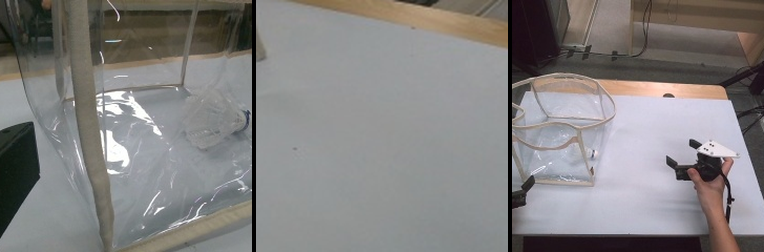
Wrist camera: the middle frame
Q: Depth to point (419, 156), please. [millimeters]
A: 266
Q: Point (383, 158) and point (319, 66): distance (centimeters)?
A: 13.1
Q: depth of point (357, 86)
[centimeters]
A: 33.0
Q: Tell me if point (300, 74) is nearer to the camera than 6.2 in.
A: no
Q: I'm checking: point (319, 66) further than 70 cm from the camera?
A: no
